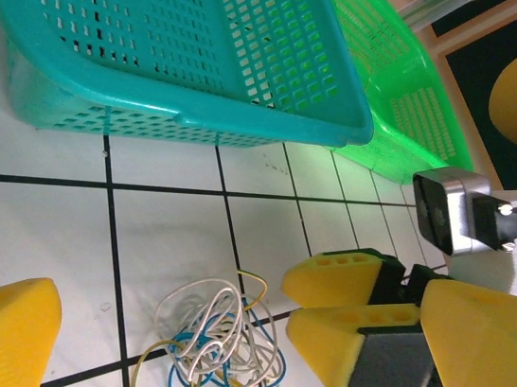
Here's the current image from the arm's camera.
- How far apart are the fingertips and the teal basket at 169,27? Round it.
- Looks like 28 centimetres.
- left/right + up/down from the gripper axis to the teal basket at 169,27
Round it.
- It's 6 centimetres to the left and 3 centimetres up in the gripper's frame.
